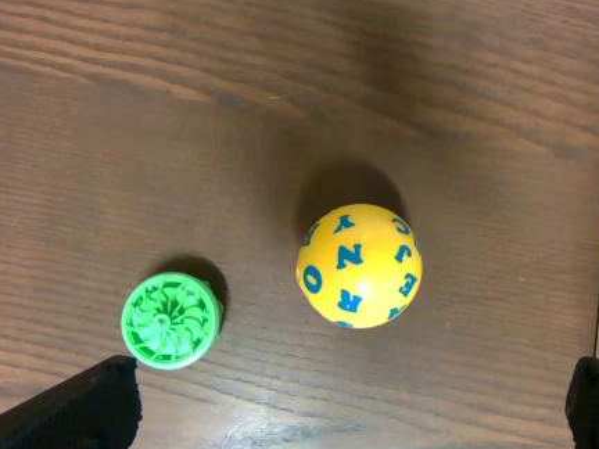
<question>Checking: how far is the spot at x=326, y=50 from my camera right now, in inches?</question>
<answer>11.4</answer>
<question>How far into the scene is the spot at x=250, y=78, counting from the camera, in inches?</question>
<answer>11.4</answer>
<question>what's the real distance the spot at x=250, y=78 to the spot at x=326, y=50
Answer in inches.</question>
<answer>2.1</answer>
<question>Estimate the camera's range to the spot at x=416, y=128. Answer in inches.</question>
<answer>11.1</answer>
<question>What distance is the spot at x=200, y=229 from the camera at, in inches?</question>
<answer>11.1</answer>
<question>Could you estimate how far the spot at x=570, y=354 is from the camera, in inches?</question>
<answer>10.3</answer>
